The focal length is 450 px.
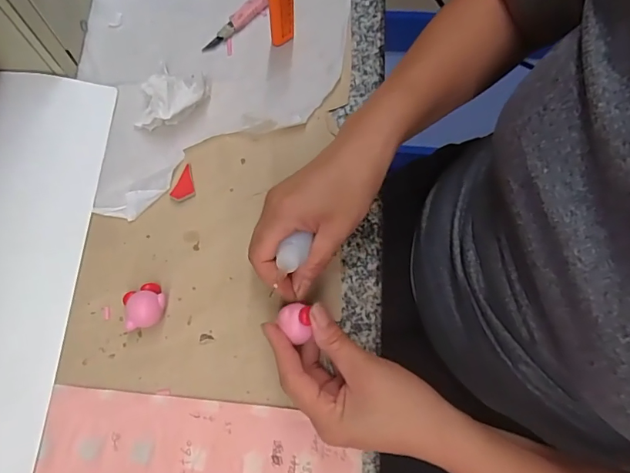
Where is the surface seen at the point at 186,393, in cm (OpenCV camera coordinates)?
(-10.3, 12.4, 34.8)

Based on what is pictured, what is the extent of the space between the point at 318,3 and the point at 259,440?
413 millimetres

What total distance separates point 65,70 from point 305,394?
0.380 metres

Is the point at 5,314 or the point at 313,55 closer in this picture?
the point at 5,314

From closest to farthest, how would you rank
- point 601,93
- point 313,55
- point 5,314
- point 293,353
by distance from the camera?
point 601,93 < point 293,353 < point 5,314 < point 313,55

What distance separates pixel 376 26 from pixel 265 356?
334 millimetres

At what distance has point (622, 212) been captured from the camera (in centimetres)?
24.1

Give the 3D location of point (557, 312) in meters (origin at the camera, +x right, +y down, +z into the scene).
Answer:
(0.139, 0.044, 0.278)

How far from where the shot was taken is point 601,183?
0.252 metres

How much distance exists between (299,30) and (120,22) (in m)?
0.186

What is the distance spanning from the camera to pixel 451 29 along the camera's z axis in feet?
1.201

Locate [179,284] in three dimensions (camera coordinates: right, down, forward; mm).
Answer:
(-117, 41, 374)

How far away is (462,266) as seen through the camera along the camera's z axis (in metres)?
0.398

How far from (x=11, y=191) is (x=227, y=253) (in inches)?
8.42

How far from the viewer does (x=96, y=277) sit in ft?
1.222

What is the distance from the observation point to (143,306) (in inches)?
13.68

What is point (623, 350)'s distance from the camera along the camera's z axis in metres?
0.247

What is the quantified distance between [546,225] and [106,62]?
40.8 cm

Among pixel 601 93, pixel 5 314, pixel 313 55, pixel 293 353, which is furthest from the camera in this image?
pixel 313 55

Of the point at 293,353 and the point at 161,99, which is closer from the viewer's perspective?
the point at 293,353

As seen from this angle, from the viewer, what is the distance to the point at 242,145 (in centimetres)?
41.1

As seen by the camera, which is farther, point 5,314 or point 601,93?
point 5,314

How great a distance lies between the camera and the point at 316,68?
43.6 centimetres
